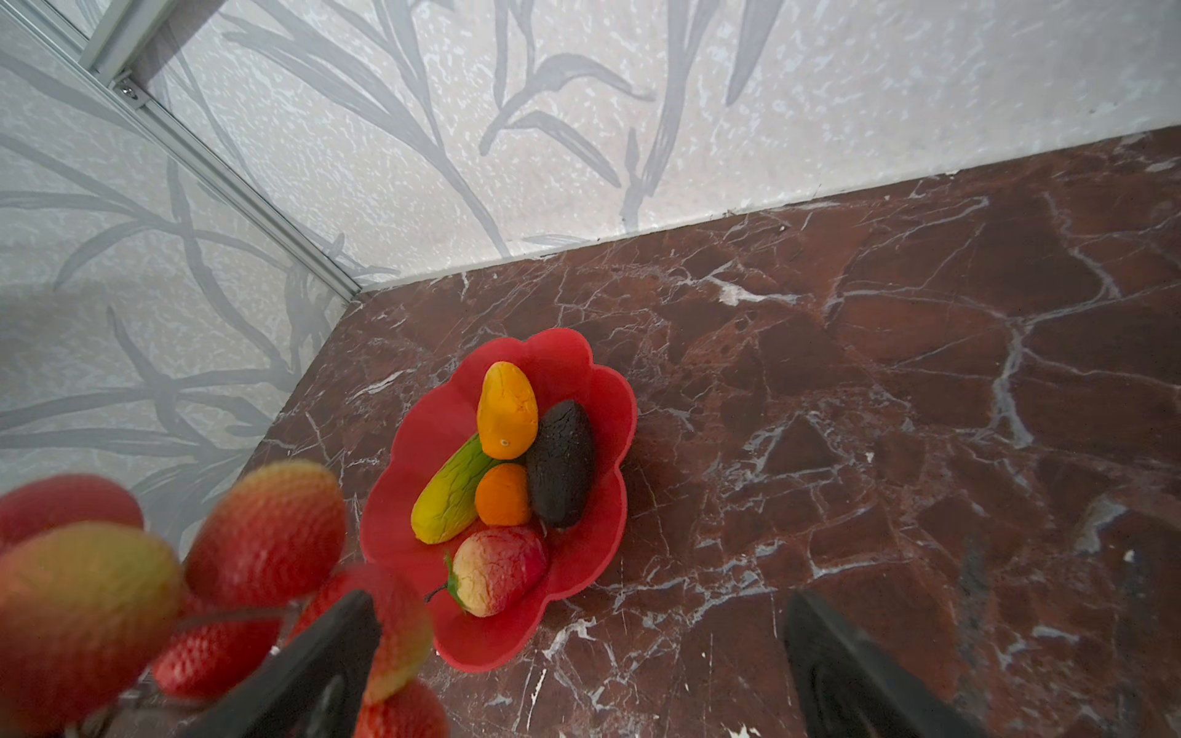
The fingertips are 19.7 cm off the tabletop.
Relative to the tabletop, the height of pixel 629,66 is 14.4 cm.
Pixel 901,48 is 8.5 cm above the tabletop.
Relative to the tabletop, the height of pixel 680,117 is 8.9 cm.
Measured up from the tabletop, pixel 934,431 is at 0.0 cm.
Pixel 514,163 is 9.9 cm above the tabletop.
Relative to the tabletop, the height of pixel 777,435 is 0.0 cm.
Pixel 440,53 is 22.0 cm above the tabletop.
